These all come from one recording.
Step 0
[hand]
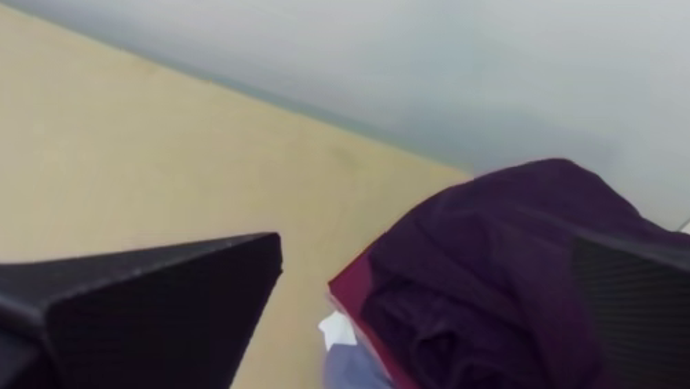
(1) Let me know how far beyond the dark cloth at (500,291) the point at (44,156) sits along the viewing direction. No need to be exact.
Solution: The gap is 242 millimeters.
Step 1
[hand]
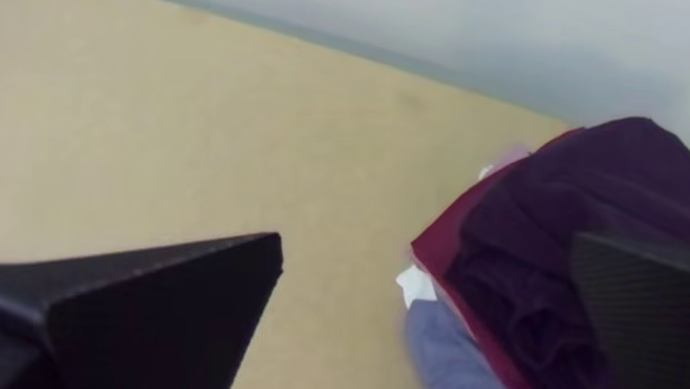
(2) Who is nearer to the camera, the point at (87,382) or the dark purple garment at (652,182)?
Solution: The point at (87,382) sits closer.
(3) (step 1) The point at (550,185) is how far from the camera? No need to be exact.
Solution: About 270 millimeters from the camera.
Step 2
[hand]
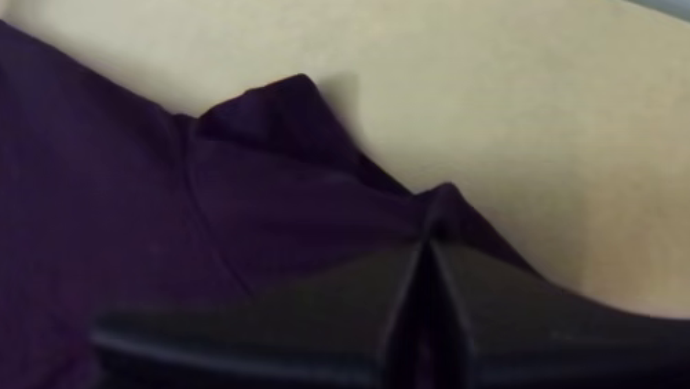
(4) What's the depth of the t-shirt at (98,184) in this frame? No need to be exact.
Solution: That's 258 millimeters.
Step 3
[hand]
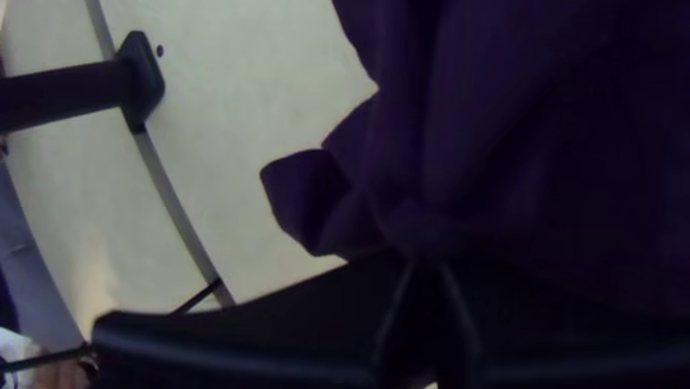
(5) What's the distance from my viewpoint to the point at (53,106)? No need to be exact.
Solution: Looks like 210 millimeters.
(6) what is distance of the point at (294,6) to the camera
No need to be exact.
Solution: 185 millimeters or so.
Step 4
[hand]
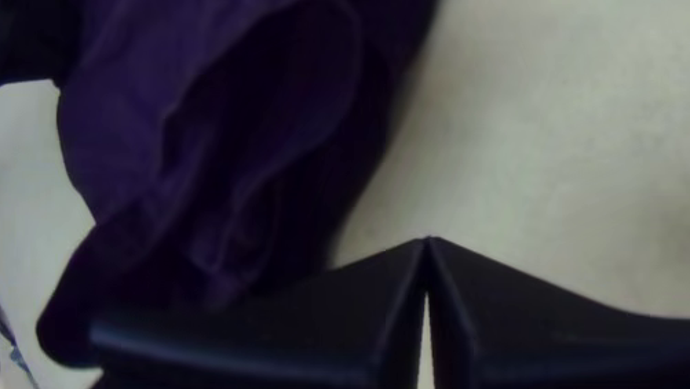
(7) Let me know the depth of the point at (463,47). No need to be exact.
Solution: I'd say 170 millimeters.
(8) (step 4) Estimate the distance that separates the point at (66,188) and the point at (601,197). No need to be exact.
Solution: About 365 millimeters.
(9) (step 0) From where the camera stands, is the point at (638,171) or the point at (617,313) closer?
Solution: The point at (617,313).
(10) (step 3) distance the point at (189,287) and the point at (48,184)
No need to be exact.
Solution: Close to 247 millimeters.
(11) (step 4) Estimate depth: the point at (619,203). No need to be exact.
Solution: 142 millimeters.
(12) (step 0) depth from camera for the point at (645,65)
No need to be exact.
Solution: Maybe 481 millimeters.
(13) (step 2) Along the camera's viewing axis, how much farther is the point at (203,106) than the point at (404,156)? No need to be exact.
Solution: The point at (203,106) is farther by 48 millimeters.
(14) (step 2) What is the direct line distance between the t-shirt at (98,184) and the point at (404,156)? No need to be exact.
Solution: Estimated: 187 millimeters.
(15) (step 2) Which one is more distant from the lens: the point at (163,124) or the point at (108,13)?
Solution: I'd go with the point at (108,13).
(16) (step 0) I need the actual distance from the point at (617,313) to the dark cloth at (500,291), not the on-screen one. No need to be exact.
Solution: Just about 167 millimeters.
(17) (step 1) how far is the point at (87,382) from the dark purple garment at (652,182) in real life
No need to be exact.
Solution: Best guess: 318 millimeters.
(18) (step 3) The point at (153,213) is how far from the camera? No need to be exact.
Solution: 297 millimeters from the camera.
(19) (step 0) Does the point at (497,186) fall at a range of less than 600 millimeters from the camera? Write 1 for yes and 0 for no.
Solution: 1
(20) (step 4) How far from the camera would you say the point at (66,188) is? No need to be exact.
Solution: It's about 334 millimeters away.
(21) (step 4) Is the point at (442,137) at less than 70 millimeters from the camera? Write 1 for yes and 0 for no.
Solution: 0
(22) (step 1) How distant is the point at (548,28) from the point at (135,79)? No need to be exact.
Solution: Straight line: 508 millimeters.
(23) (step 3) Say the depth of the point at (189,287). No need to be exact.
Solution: Maybe 301 millimeters.
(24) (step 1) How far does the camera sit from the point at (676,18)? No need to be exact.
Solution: It's about 434 millimeters away.
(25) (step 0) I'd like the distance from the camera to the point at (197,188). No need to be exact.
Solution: It's roughly 506 millimeters from the lens.
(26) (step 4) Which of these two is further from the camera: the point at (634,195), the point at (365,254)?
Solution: The point at (365,254), I'd say.
